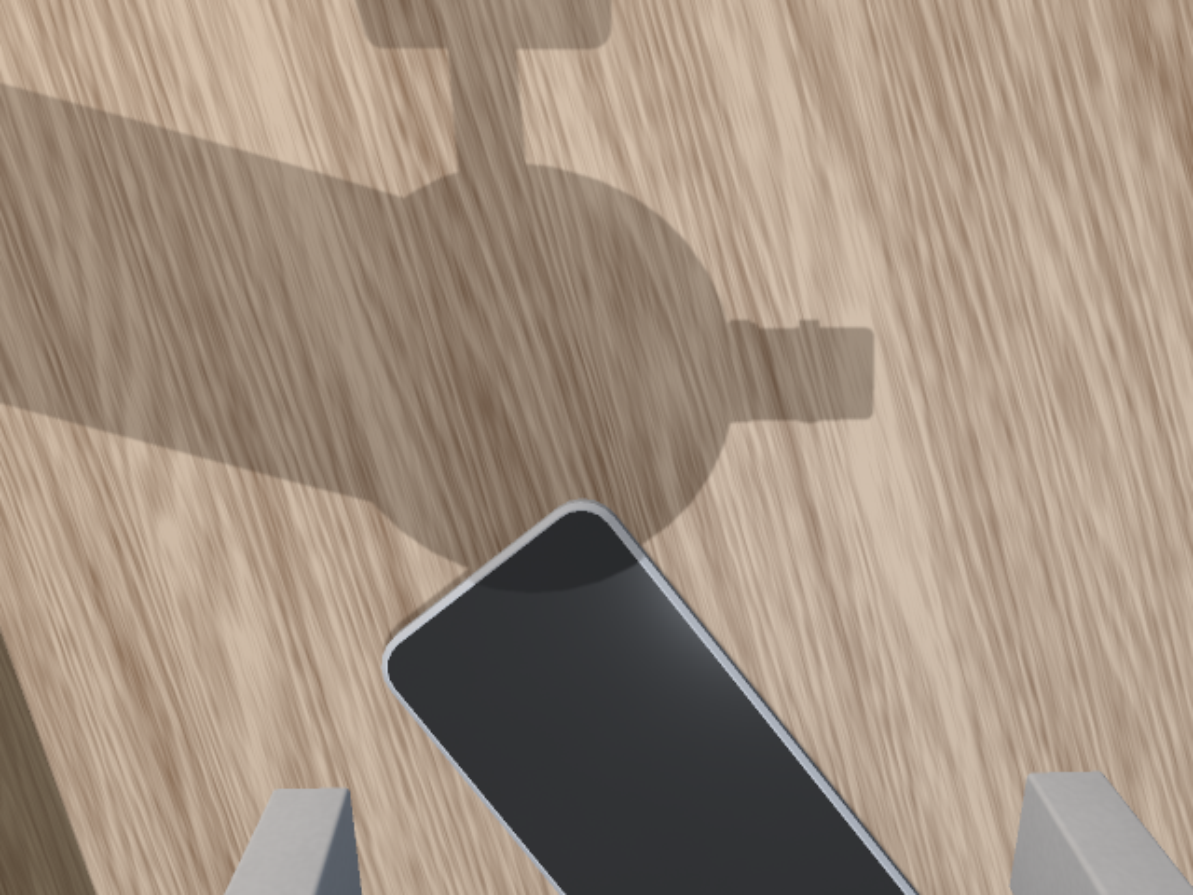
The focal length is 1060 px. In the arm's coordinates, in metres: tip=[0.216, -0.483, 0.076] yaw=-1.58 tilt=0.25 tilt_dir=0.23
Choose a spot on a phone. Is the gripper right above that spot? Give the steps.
Phone: pixel (621, 729)
Where the gripper would land: (664, 525)
Error right in the image ~ -0.012 m
Error up in the image ~ -0.052 m
Image right, in the arm's axes = (cos(yaw), sin(yaw)) = (cos(-1.58), sin(-1.58)) = (-0.009, -1.000)
Image up, in the arm's axes = (-sin(yaw), cos(yaw)) = (1.000, -0.009)
Move = error right * image right + error up * image up = -0.012 * (-0.009, -1.000) + (-0.052) * (1.000, -0.009) = (-0.052, 0.012) m
Goal = tip + move = (0.216, -0.483) + (-0.052, 0.012) = (0.164, -0.471) m
Distance to move = sqrt((-0.052)**2 + 0.012**2) = 0.053 m
Lined up (within 0.02 m)? 0.053 >= 0.02, so no
